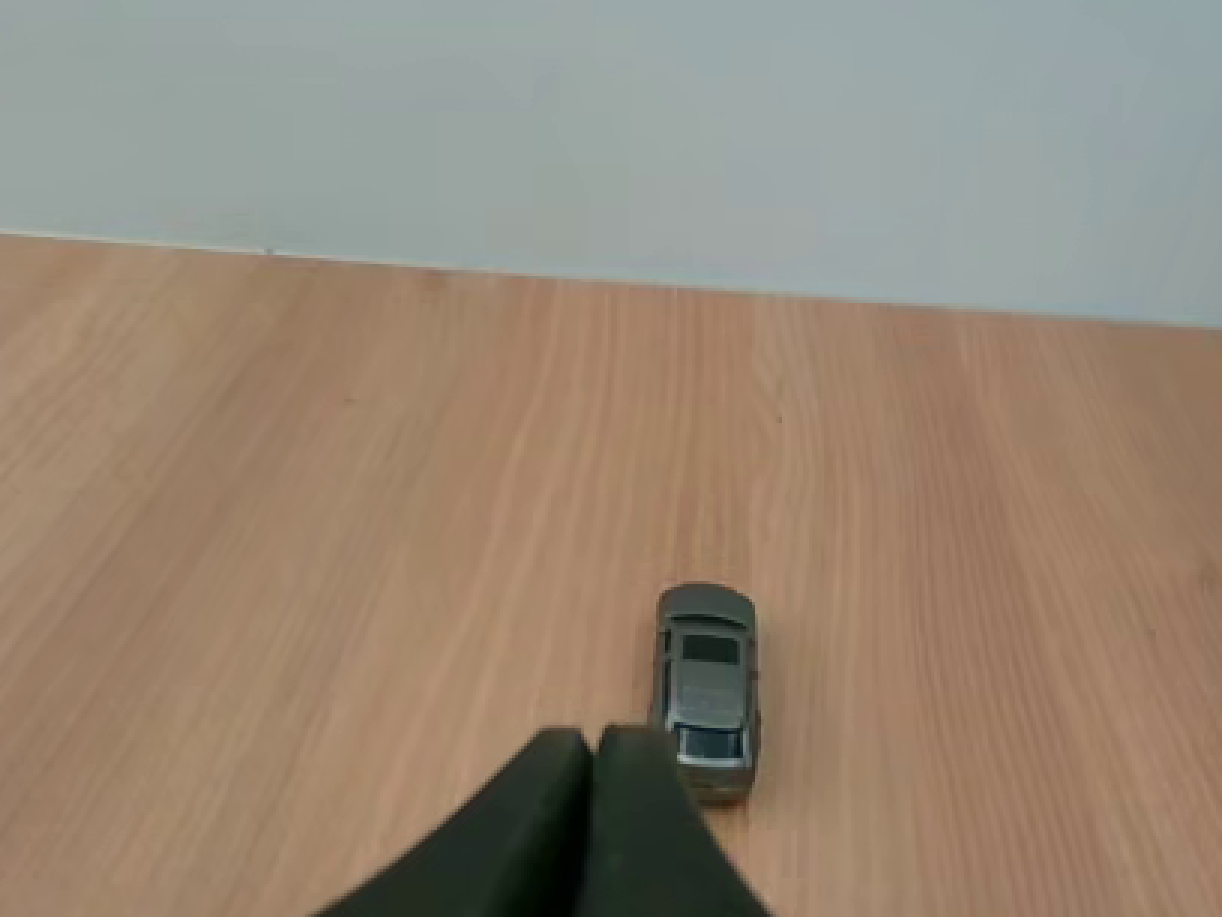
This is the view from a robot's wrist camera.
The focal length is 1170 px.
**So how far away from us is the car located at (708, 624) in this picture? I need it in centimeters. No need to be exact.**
Along the camera's viewing axis, the car located at (708, 624) is 30 centimeters out.

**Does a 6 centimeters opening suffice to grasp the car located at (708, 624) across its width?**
yes

